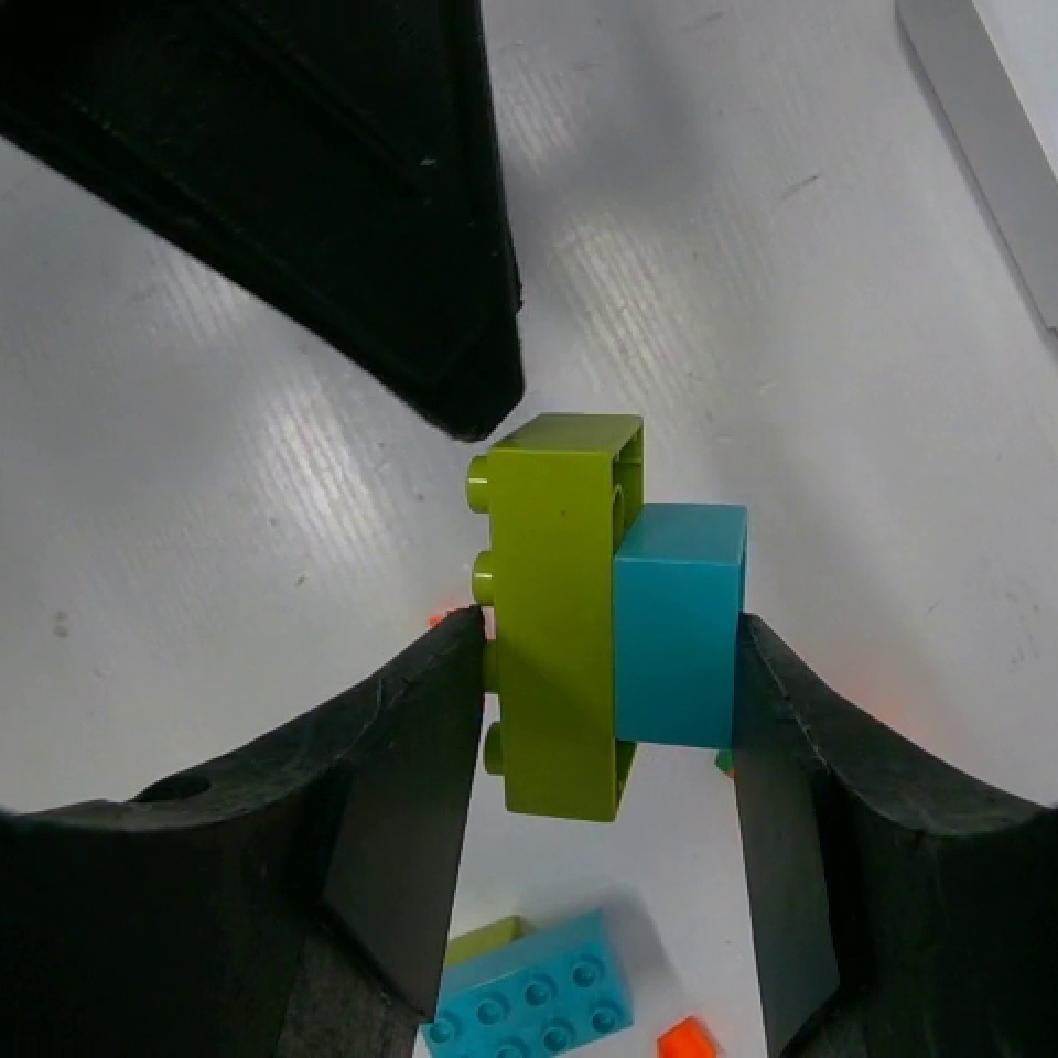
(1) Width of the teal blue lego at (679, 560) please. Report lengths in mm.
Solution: 18 millimetres
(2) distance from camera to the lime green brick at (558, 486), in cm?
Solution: 12.9 centimetres
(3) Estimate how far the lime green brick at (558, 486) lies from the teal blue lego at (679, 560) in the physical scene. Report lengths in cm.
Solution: 2.1 centimetres
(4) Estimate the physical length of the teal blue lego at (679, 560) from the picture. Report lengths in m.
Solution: 0.040 metres
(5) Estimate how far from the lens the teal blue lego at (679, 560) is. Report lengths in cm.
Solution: 13.0 centimetres
